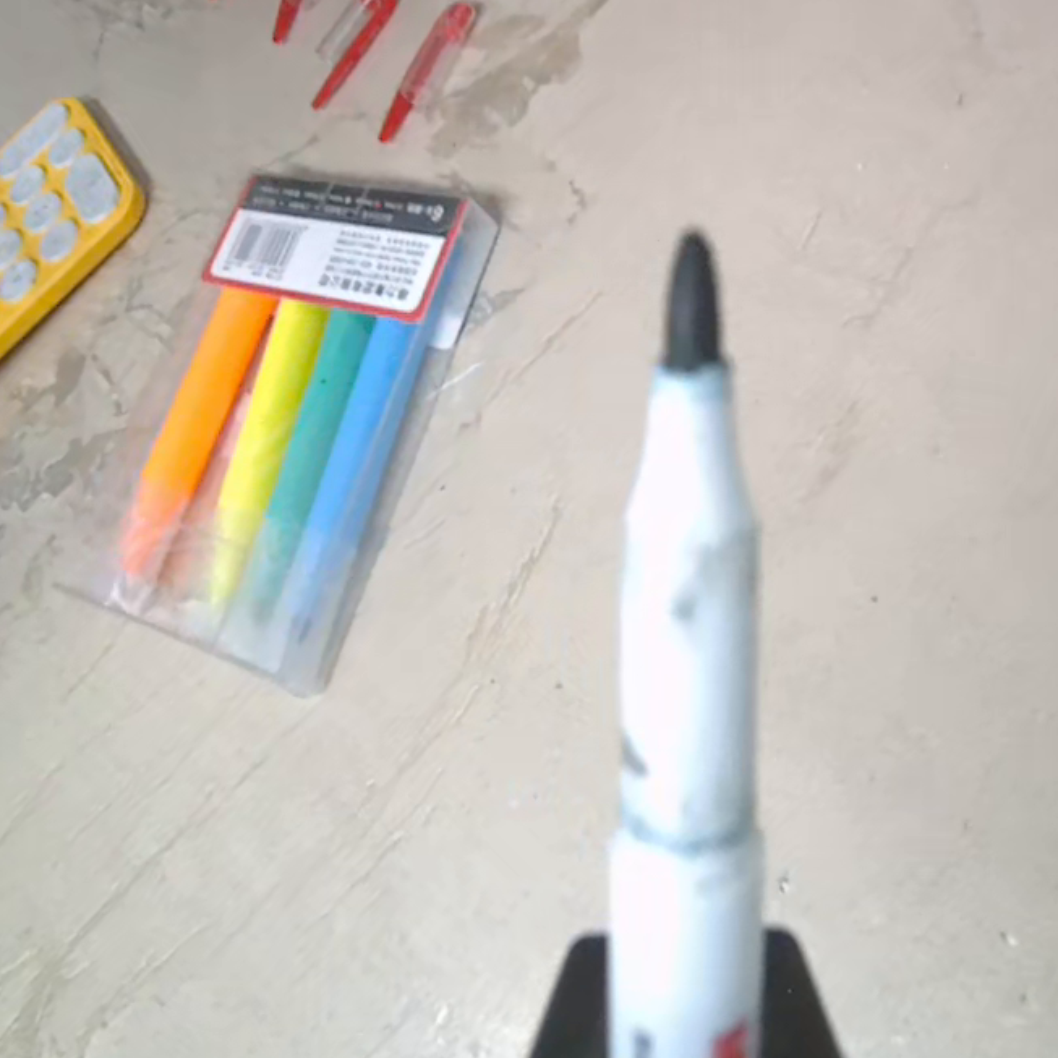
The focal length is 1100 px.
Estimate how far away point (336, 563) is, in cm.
29.7
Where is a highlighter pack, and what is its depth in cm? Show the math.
Location: (269, 438)
Edges: (191, 640), (368, 186)
Size in the image = √((368 − 191)² + (640 − 186)²) = 487 px
True size ≈ 13.2 cm
Depth = focal length × true size / size in the image = 1100 × 13.2 / 487 = 29.8 cm
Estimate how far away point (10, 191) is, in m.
0.416
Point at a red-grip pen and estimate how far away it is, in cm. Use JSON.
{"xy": [378, 0], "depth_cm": 38.7}
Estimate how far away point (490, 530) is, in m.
0.294
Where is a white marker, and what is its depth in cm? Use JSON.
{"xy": [691, 689], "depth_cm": 6.6}
